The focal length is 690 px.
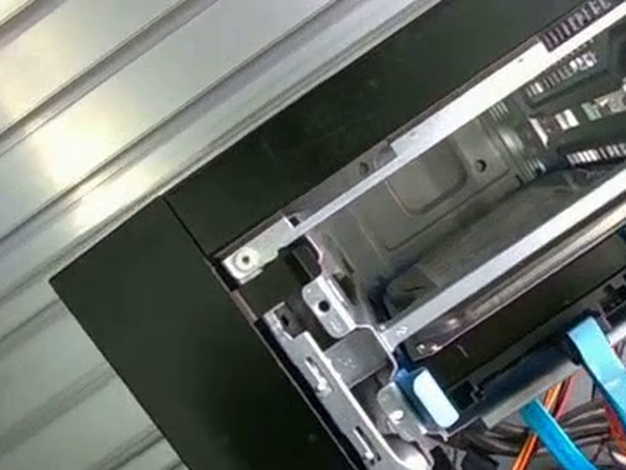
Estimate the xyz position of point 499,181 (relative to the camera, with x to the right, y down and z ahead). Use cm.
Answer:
(9.1, -2.6, 33.2)

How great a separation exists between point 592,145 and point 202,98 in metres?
0.18

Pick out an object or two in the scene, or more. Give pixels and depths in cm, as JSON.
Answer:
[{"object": "disk", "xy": [550, 331], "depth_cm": 18.5}]

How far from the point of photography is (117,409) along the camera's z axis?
0.35 metres

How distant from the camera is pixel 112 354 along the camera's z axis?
171 mm

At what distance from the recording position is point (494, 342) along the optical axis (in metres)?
0.19

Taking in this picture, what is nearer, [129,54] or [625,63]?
[625,63]

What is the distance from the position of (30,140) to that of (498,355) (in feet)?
0.84

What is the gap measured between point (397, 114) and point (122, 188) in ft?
0.70

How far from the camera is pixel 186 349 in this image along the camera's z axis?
0.556ft

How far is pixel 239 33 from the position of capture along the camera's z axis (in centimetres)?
33.8

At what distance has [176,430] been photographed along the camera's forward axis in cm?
17.1

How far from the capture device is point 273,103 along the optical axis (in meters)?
0.34

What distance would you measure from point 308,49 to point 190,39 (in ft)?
0.18

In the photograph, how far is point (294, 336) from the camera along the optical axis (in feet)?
0.58

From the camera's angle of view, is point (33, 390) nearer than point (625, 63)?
No

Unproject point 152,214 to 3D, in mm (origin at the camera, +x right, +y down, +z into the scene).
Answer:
(-38, -5, 168)

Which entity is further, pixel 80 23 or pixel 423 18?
pixel 80 23
